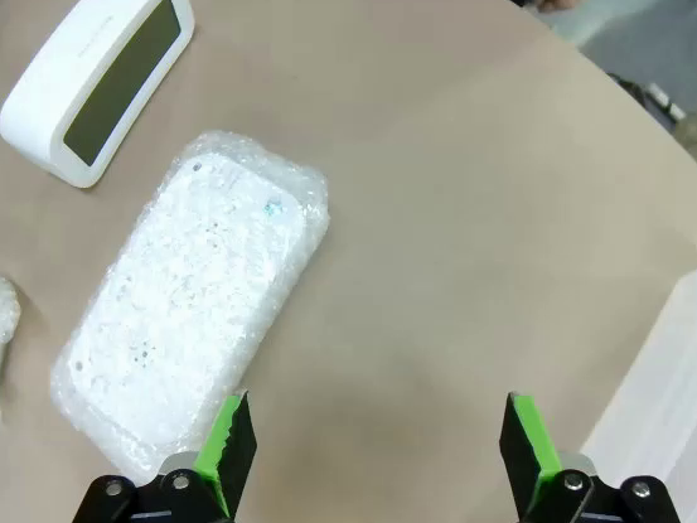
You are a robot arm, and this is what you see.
| depth excess of the surface at <155, 199> over the surface at <601, 494> | 15.7cm |
| the surface at <692, 64> distance from lens | 115.1cm |
| the surface at <338, 212> → the surface at <51, 429> length | 23.1cm |
| camera range to the surface at <340, 235> | 26.3cm |
| the surface at <601, 494> / the surface at <340, 235> distance | 20.0cm |
| distance from camera to the surface at <338, 212> | 26.6cm |
| camera range to the surface at <51, 429> | 23.9cm |
| the surface at <335, 130> distance from viewpoint | 27.8cm |
